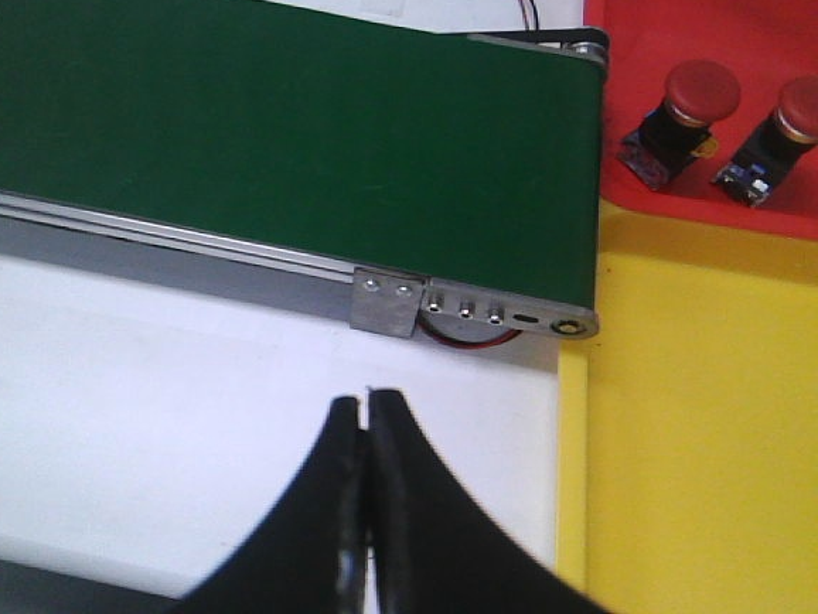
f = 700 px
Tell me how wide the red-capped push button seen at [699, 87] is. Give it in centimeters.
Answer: 3.7 centimeters
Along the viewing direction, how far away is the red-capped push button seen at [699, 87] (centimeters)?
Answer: 36.3 centimeters
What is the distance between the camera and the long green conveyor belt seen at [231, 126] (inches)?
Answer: 13.8 inches
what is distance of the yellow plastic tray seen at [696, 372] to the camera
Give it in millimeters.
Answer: 375 millimeters
